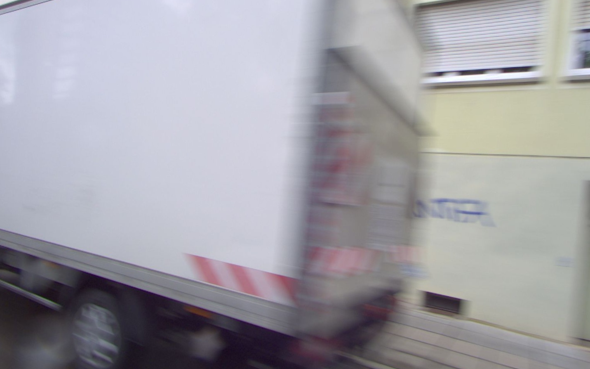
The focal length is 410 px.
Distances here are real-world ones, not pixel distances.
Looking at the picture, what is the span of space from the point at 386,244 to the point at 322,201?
3.40 ft

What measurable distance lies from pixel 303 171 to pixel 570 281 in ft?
18.1

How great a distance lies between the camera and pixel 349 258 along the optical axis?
2.40m

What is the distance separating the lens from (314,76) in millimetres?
2227

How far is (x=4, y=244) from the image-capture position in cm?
366

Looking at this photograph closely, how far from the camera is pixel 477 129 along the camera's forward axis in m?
6.70

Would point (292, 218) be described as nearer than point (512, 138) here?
Yes

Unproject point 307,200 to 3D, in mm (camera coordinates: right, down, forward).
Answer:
(68, 85, 2172)

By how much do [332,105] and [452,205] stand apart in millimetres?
5173

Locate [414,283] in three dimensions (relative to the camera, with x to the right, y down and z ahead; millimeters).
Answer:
(1035, 817, 3473)

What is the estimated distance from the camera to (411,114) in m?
3.50

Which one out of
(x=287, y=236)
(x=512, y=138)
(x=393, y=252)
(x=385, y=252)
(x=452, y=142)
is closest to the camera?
(x=287, y=236)

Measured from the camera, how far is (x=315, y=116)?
221cm

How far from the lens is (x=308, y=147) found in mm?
2193

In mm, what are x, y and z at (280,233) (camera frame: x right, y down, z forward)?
(-77, 262, 2242)

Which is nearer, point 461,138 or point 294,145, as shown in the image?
point 294,145

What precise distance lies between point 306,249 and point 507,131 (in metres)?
5.55

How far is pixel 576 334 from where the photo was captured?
5.78 metres

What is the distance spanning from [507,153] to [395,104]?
174 inches

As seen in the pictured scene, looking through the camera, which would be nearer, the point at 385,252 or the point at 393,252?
the point at 385,252

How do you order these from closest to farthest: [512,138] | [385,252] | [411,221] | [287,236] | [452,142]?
[287,236] < [385,252] < [411,221] < [512,138] < [452,142]

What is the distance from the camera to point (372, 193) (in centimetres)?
237

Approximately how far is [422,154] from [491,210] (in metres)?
3.57
